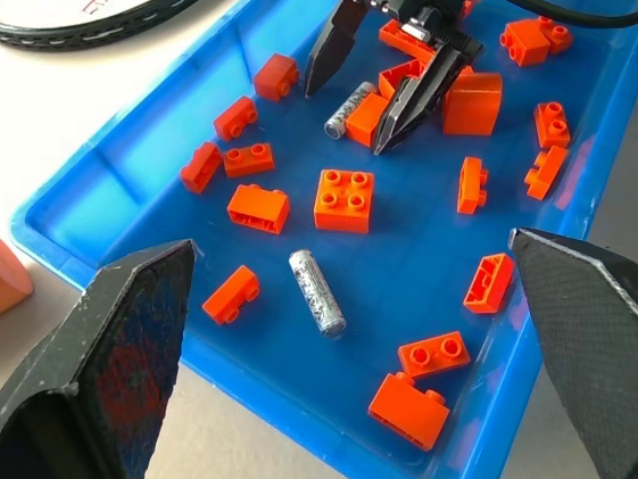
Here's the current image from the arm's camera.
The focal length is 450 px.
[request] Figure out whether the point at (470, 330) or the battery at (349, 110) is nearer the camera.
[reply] the point at (470, 330)
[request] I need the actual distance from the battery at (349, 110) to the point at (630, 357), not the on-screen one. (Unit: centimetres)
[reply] 24.1 centimetres
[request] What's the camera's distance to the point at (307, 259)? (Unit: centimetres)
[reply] 23.2 centimetres
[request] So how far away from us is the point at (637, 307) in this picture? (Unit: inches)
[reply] 2.5 inches
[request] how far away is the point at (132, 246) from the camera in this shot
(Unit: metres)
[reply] 0.257 metres
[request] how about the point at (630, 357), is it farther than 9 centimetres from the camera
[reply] no
